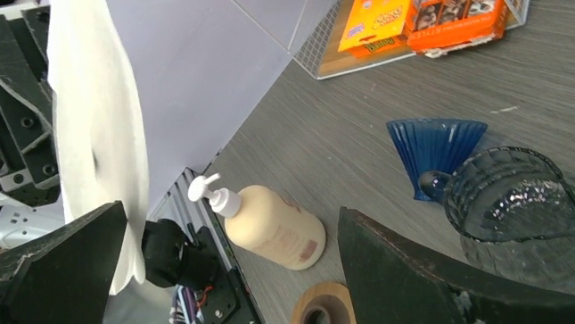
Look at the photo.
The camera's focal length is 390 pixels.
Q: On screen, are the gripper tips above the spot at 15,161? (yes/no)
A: No
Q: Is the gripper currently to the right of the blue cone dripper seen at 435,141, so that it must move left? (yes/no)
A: No
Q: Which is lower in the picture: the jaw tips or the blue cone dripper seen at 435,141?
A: The jaw tips
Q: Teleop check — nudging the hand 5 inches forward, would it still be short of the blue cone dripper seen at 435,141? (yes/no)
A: Yes
